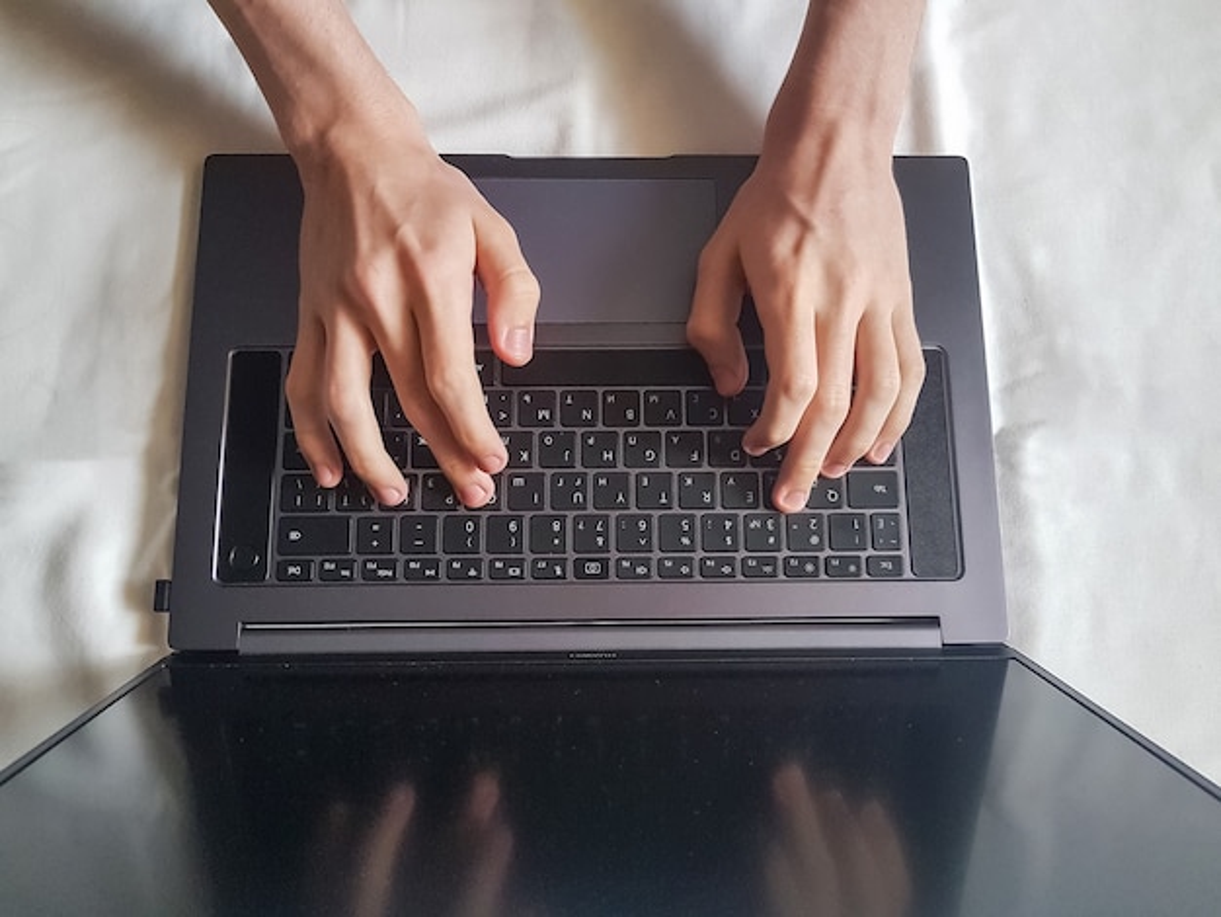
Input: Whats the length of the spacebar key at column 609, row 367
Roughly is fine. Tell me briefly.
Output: Maybe 4 in.
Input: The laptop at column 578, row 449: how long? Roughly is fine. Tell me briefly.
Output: 14 in.
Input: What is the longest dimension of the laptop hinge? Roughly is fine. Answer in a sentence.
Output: It comes to about 12 in.
